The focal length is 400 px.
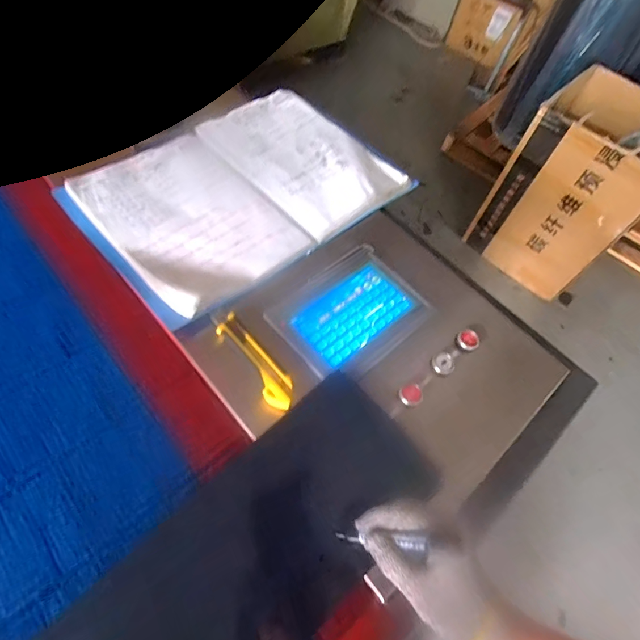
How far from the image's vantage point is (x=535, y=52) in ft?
5.52

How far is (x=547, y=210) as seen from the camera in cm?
137.5

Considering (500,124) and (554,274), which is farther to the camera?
(500,124)

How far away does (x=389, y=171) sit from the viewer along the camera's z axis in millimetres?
688

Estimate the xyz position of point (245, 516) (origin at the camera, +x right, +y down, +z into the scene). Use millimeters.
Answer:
(-75, 198, 402)

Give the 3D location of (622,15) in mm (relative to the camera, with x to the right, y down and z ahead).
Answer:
(1088, -1097, 1433)

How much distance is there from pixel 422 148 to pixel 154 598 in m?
2.68

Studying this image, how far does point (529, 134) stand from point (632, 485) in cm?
126.2

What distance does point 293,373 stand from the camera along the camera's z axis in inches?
18.78

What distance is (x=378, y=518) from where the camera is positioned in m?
0.35

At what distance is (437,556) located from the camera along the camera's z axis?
1.072 feet

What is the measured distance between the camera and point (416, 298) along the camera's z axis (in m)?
0.56

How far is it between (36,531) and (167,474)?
123 mm

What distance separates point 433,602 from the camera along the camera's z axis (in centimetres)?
31.3

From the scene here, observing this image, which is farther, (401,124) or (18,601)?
(401,124)

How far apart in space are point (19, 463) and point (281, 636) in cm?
30.9

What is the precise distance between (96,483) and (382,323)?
1.228 ft

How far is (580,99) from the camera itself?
59.47 inches

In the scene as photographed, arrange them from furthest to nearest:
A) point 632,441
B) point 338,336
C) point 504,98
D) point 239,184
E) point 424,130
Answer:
point 424,130 > point 504,98 > point 632,441 > point 239,184 > point 338,336

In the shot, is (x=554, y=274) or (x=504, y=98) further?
(x=504, y=98)

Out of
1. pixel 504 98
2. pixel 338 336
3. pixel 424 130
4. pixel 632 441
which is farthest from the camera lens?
pixel 424 130

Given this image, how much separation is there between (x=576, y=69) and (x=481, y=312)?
1.68m

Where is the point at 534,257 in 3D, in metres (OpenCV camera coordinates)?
(0.809, -0.234, 1.498)
